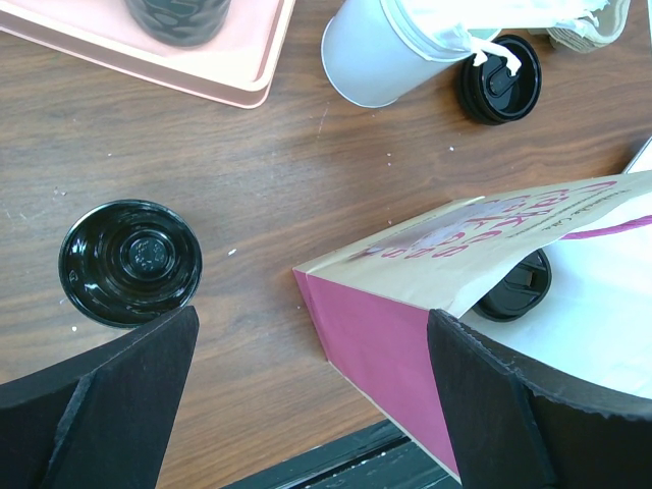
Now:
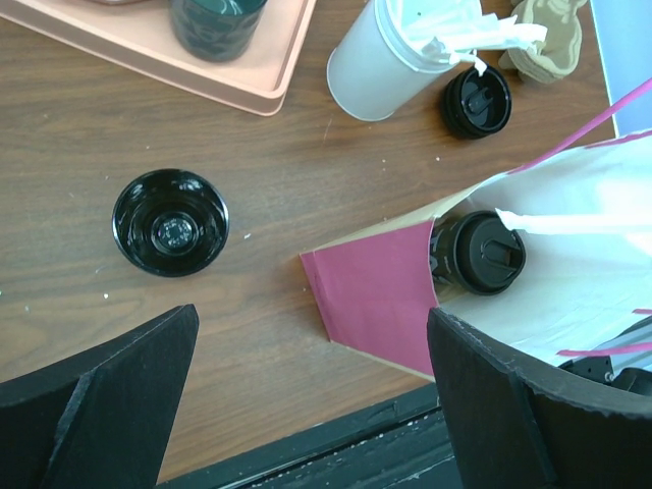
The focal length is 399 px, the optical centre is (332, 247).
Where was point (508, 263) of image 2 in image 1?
[530, 285]
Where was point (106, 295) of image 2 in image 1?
[74, 328]
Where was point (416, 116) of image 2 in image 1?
[426, 99]
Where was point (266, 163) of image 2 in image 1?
[251, 165]
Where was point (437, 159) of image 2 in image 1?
[451, 149]
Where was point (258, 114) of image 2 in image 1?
[239, 107]
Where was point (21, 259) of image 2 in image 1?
out of view
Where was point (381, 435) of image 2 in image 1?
[383, 453]
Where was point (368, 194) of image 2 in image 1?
[370, 194]
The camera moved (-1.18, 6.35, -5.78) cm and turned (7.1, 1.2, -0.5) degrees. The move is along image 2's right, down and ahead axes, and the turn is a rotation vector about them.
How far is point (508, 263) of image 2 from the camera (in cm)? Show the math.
Same point in image 1: (530, 285)
Lens distortion: small
Corrected for the turn = (530, 285) rotated by (-7.1, -1.2, 0.5) degrees = (523, 337)
Shift in y = 337 - 263 = 74 px
Pixels from centre = 337 - 247 = 90 px
Depth = (focal length * move down - pixels from centre * move ahead) / shift = (399 * 6.35 - 90 * (-5.78)) / 74 = (2533.65 - (-520.2)) / 74 = 3053.85 / 74 = 41.3 cm
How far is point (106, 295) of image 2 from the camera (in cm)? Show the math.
Same point in image 1: (74, 328)
Lens distortion: small
Corrected for the turn = (74, 328) rotated by (-7.1, -1.2, 0.5) degrees = (52, 380)
Shift in y = 380 - 295 = 85 px
Pixels from centre = 380 - 247 = 133 px
Depth = (focal length * move down - pixels from centre * move ahead) / shift = (399 * 6.35 - 133 * (-5.78)) / 85 = (2533.65 - (-768.74)) / 85 = 3302.39 / 85 = 38.9 cm
